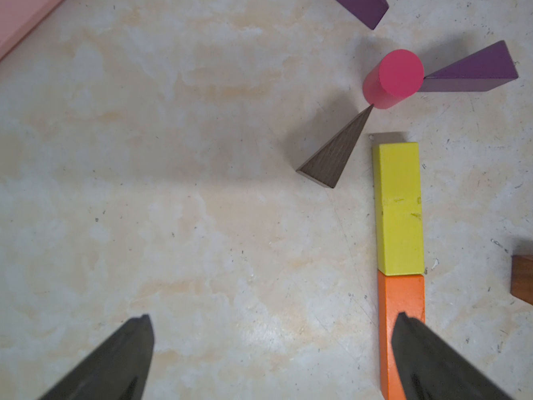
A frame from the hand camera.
Which vertical rule-of-thirds line is the yellow wooden bar at (x=396, y=158) farther from: right or left? left
If the camera image were accidentally flipped horizontally once, which side of the gripper would the yellow wooden bar at (x=396, y=158) be on, left or right? left
